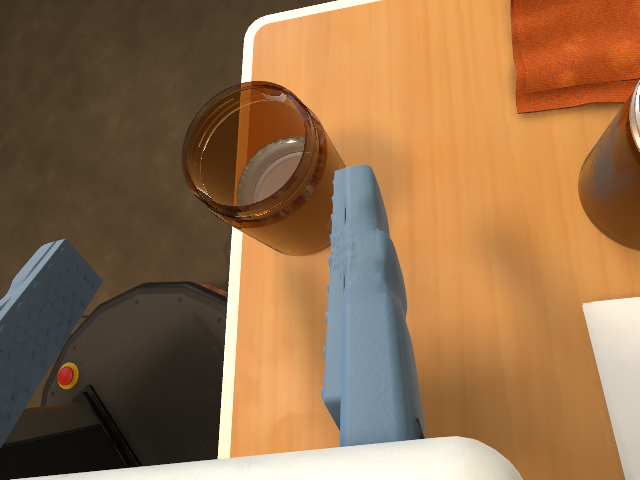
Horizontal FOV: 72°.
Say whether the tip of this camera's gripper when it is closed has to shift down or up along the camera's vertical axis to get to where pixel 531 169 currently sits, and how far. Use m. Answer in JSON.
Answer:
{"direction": "up", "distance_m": 0.026}

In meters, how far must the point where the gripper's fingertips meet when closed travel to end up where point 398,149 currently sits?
0.141

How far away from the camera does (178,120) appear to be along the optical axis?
1.189 m

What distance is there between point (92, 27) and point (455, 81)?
148.1 centimetres

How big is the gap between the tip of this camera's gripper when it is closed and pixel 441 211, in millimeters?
128

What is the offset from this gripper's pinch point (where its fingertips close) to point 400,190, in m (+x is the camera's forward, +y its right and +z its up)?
(0.121, 0.041, 0.017)

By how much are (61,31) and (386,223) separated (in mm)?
1683

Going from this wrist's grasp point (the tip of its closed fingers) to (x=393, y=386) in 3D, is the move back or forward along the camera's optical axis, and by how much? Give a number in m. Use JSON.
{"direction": "back", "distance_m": 0.067}

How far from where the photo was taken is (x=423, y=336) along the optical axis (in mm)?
235

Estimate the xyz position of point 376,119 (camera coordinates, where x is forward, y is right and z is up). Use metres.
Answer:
(0.273, 0.035, 0.075)

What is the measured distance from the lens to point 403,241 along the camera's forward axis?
9.84 inches

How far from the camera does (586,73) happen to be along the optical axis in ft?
0.782

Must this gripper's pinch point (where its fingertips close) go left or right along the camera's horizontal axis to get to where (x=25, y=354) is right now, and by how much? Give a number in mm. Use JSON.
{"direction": "left", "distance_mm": 94}

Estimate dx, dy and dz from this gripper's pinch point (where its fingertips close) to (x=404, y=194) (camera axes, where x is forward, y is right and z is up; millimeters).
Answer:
(120, 43, 14)

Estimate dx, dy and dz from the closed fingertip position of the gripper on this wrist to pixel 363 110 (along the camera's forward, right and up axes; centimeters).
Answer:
(14.0, 2.1, 6.9)

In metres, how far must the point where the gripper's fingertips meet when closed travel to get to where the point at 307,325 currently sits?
0.134

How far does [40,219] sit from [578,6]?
1376 millimetres

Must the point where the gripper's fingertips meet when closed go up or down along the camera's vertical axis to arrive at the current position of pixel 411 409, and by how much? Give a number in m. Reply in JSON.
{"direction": "down", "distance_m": 0.039}

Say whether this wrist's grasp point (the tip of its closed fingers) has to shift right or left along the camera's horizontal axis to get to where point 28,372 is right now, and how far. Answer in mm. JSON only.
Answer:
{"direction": "left", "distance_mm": 93}

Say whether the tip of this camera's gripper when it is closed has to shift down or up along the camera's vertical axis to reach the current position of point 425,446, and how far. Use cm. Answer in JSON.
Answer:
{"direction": "down", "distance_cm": 3.7}
